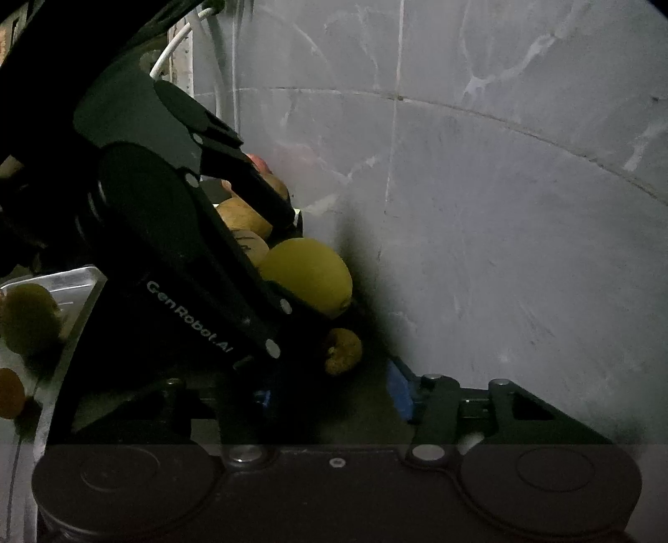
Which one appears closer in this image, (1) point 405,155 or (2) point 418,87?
(2) point 418,87

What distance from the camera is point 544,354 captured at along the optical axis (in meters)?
0.09

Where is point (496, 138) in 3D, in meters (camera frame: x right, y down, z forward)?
(0.054, -0.052, 0.088)

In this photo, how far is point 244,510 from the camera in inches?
1.55

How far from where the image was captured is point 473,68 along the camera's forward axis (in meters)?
0.08

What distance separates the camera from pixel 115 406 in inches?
5.43

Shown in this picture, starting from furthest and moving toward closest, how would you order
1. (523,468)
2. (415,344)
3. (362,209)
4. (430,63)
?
(362,209), (415,344), (430,63), (523,468)

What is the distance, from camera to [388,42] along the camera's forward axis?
0.385ft

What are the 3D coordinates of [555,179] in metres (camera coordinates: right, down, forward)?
(0.064, -0.033, 0.073)

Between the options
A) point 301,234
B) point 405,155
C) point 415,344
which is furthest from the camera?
point 301,234

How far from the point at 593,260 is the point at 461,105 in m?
0.07

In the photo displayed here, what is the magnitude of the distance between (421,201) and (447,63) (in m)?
0.06

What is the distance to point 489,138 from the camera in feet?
0.30

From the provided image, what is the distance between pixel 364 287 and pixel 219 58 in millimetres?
620

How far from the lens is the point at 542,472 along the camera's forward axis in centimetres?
4.2

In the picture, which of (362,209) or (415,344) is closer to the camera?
(415,344)

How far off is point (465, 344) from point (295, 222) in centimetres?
21.4

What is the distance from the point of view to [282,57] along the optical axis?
0.25m

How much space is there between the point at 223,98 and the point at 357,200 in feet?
1.76

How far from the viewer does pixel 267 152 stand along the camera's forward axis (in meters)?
0.37

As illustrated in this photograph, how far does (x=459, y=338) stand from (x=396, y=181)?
0.08 meters

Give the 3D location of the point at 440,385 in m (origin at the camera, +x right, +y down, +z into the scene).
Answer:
(0.032, 0.030, 0.094)

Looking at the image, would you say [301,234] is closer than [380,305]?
No
